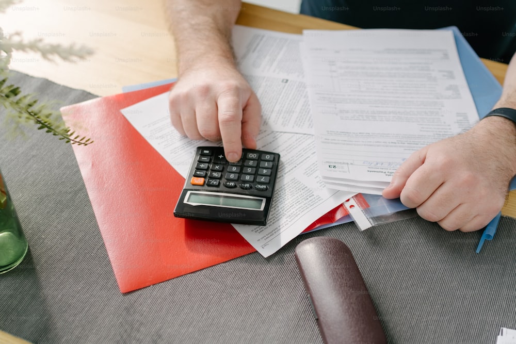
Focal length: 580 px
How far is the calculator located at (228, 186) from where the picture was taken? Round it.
~0.62 meters.
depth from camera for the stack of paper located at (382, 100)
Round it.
~0.71 meters.
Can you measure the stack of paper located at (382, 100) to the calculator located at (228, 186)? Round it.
~0.23 meters.
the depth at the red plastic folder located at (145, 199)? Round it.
~0.62 meters.
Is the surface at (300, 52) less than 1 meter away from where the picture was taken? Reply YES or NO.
YES.
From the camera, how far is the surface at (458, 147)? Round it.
~0.63 meters.
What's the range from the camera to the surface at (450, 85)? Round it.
~0.73 meters.
